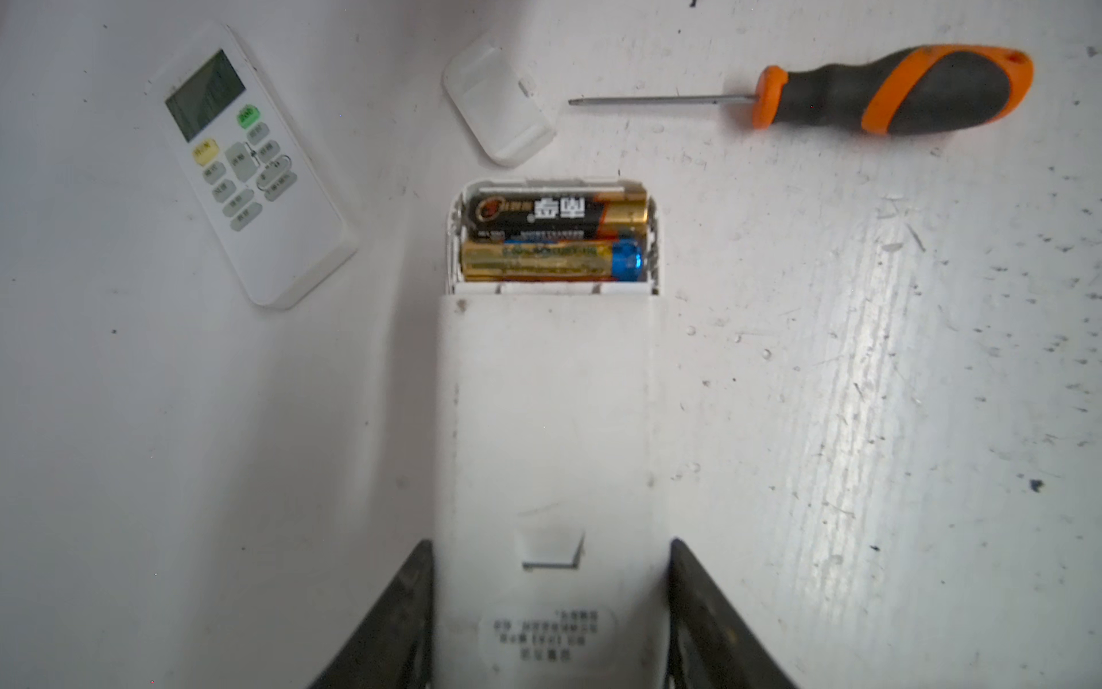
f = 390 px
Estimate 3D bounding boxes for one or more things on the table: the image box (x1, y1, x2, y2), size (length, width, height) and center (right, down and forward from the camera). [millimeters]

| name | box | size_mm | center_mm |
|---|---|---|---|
| orange black screwdriver | [569, 44, 1034, 135] | [142, 22, 24] | [85, -83, 143] |

